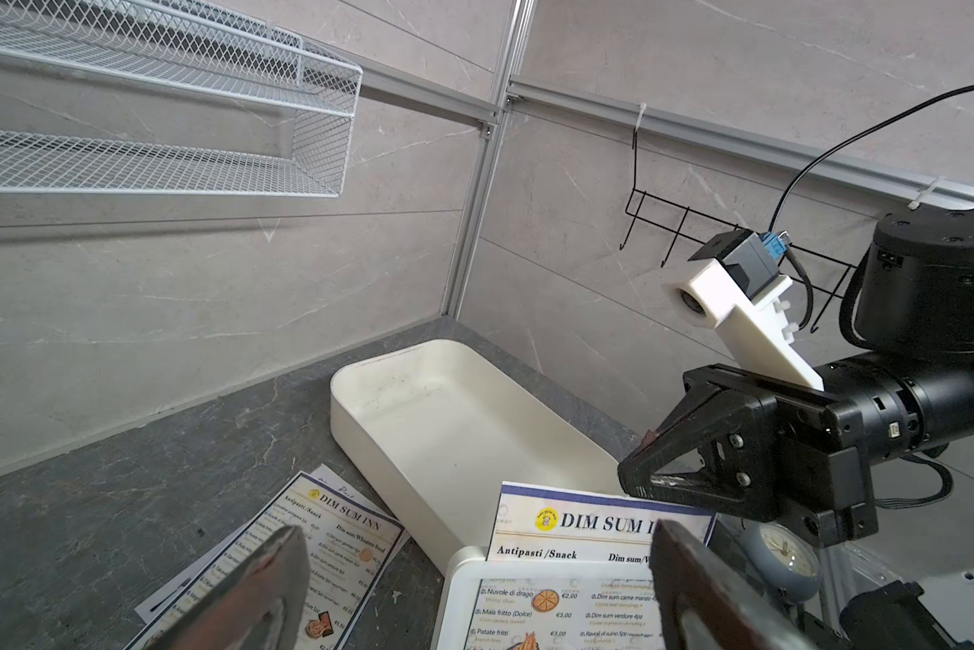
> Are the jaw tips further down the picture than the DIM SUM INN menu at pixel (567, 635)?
No.
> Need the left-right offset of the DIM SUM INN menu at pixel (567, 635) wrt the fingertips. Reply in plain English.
My estimate is 5 centimetres right.
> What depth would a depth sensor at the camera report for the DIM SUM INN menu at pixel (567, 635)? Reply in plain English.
23 centimetres, roughly.
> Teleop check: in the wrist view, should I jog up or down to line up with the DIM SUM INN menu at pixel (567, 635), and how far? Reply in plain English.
Nudge it 17 centimetres down.
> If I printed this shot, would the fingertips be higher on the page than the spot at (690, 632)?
Yes.
